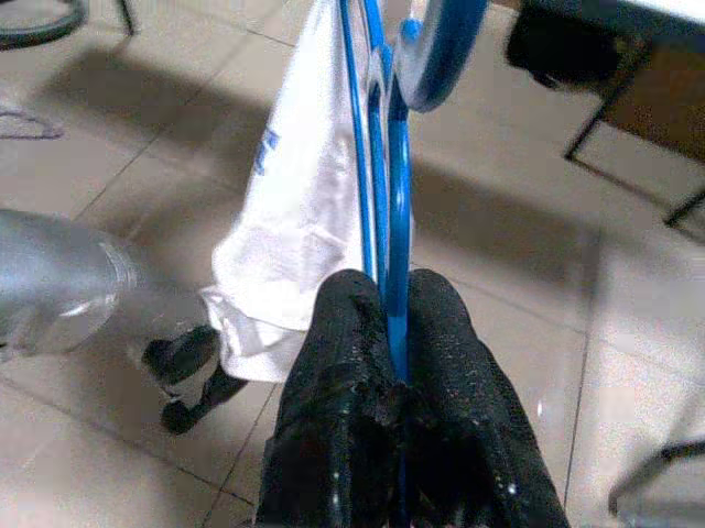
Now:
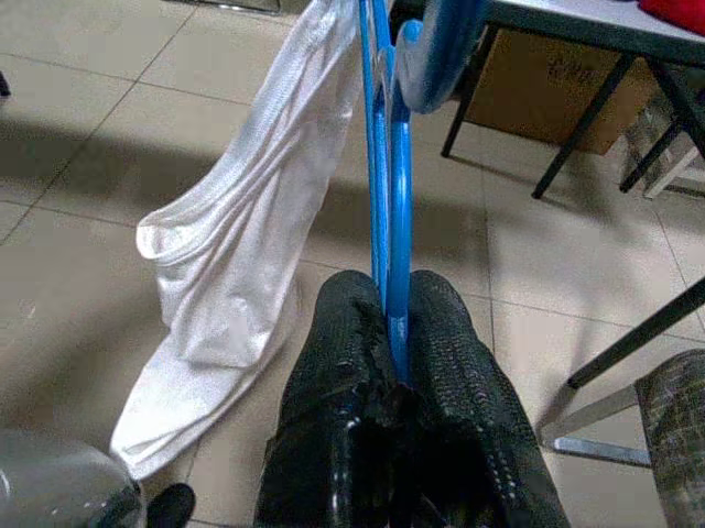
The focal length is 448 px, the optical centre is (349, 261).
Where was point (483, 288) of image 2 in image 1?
[579, 320]
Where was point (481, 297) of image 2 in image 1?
[576, 330]
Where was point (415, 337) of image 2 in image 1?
on the gripper
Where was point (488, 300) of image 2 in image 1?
[583, 336]
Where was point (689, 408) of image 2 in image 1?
out of view
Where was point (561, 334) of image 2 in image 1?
[663, 392]
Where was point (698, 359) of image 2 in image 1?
out of view
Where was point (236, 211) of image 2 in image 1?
moved
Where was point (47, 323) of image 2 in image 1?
hidden
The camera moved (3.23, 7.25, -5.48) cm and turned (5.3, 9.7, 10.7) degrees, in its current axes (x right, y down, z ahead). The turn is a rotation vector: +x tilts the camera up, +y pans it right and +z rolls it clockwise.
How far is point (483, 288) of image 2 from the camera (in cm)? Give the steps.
Match in image 1: (579, 320)
Lens distortion: small
With the camera's turn undone = (579, 320) rotated by (-5.3, -9.7, -10.7) degrees = (503, 322)
Disparity in y = 322 - 288 = 34 px
Pixels from centre = 322 - 261 = 61 px
Depth = (focal length · move down - pixels from centre · move ahead) / disparity = (448 · 7.25 - 61 · (-5.48)) / 34 = (3248 - (-334.28)) / 34 = 3582.28 / 34 = 105.4 cm
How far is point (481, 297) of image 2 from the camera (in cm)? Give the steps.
Match in image 1: (576, 330)
Lens distortion: small
With the camera's turn undone = (576, 330) rotated by (-5.3, -9.7, -10.7) degrees = (502, 332)
Disparity in y = 332 - 297 = 35 px
Pixels from centre = 332 - 261 = 71 px
Depth = (focal length · move down - pixels from centre · move ahead) / disparity = (448 · 7.25 - 71 · (-5.48)) / 35 = (3248 - (-389.08)) / 35 = 3637.08 / 35 = 103.9 cm
